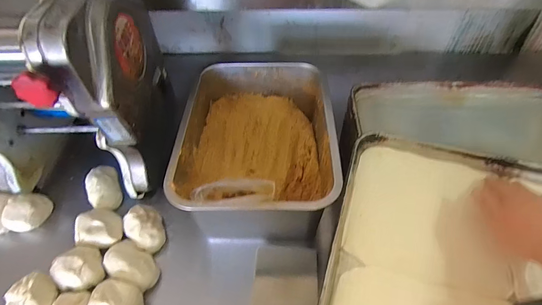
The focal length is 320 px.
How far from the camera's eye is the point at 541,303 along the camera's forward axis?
264 mm

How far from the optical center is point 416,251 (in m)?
0.38

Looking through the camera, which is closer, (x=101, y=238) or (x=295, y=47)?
(x=101, y=238)

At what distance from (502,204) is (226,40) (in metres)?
0.82

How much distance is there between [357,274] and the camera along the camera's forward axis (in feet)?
1.17

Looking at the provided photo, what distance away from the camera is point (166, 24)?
89.6 centimetres

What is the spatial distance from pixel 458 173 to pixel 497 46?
71.6 centimetres

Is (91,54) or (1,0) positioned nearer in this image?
(91,54)

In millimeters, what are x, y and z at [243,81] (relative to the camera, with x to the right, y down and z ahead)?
(-61, -157, 701)

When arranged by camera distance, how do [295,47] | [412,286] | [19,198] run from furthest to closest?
[295,47] → [19,198] → [412,286]

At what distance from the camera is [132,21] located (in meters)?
0.49

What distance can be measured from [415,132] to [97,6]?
568 mm

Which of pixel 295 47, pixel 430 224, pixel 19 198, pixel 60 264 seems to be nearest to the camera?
pixel 430 224

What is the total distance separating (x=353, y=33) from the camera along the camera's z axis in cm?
93.5

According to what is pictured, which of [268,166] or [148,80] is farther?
[268,166]

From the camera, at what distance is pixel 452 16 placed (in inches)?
34.42

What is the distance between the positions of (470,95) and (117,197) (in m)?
0.71

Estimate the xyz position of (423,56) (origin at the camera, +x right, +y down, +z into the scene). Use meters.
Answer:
(0.456, -0.288, 0.949)

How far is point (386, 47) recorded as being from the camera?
37.93 inches

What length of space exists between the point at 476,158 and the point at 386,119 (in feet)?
0.61

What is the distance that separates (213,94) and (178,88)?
39.9 cm

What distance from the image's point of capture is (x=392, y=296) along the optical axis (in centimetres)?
33.7

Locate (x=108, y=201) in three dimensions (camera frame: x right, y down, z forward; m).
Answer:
(-0.314, 0.095, 0.611)
